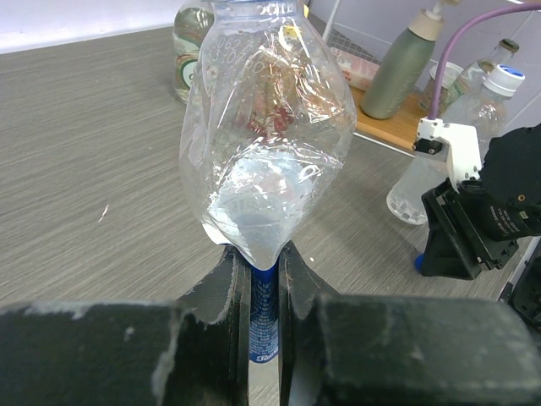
Determine whether point x=115, y=264 is located at a distance greater than 22 cm from the camera.
a: Yes
b: No
Answer:
a
Verify: point x=109, y=160 has smaller depth from the camera than point x=342, y=61.
a: No
b: Yes
Answer:
b
If you stretched a string from point x=381, y=232 straight to point x=321, y=107, how long would it be?
a: 25 cm
b: 37 cm
Answer:
b
i need the depth for point x=381, y=232
a: 23 cm
b: 44 cm
c: 12 cm
d: 84 cm
Answer:
b
